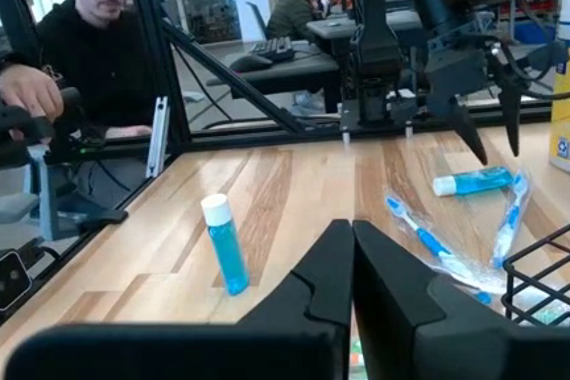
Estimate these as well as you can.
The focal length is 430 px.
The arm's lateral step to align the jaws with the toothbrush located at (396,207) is 86 mm right.
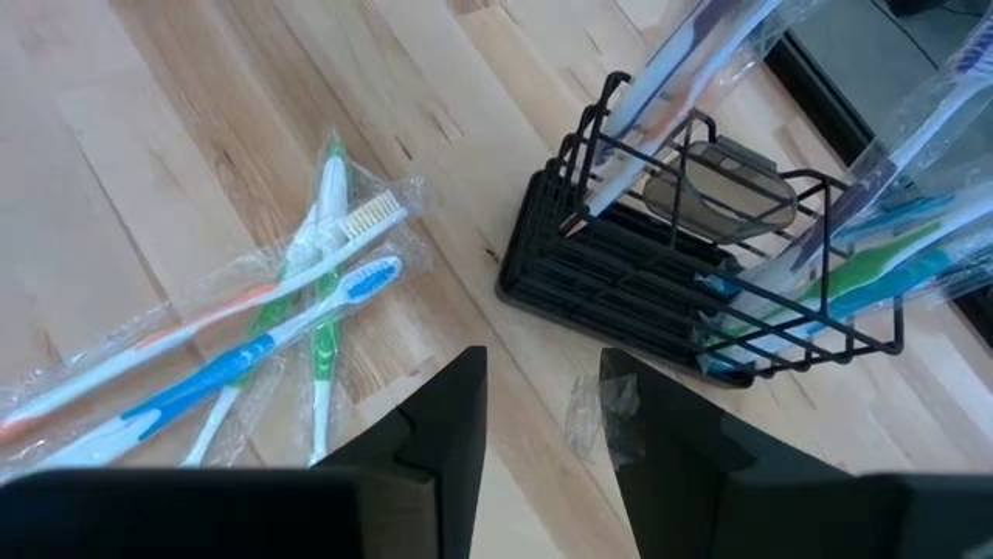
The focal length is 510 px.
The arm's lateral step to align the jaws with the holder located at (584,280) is 29 mm right.
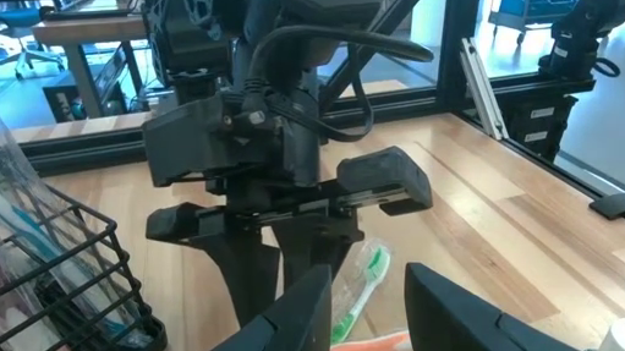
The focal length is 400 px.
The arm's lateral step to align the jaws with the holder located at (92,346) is 151 mm left.
